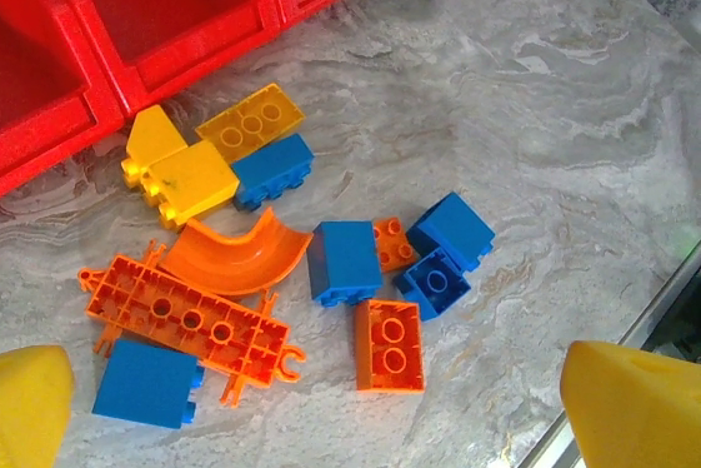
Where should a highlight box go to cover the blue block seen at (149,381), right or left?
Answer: left
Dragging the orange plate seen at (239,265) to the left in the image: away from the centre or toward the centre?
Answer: away from the centre
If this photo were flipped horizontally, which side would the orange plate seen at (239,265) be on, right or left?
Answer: right
